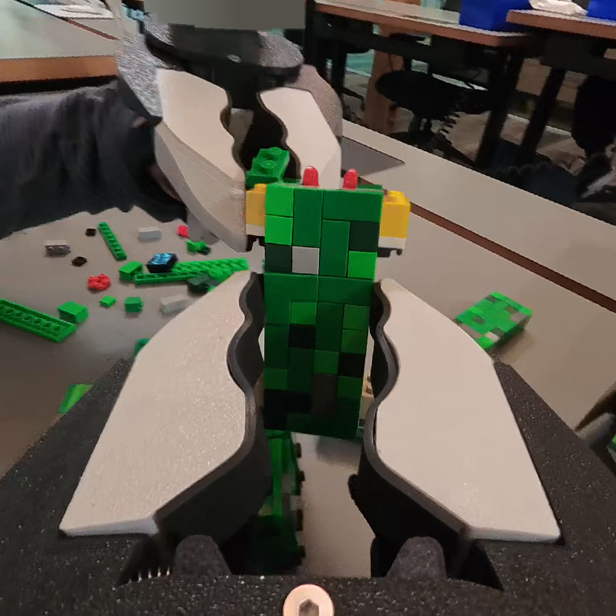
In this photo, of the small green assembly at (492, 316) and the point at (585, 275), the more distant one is the point at (585, 275).
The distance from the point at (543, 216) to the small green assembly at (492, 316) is 0.25 meters.
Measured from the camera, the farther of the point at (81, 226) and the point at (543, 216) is the point at (543, 216).
